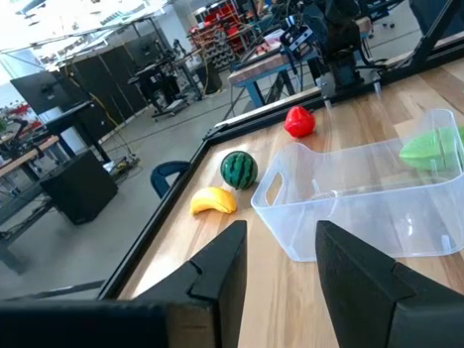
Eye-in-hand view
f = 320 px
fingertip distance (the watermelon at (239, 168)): 41.4 centimeters
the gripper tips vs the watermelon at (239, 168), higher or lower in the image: lower
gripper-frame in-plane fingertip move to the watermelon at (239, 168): 4.2 centimeters to the left, 10.2 centimeters down
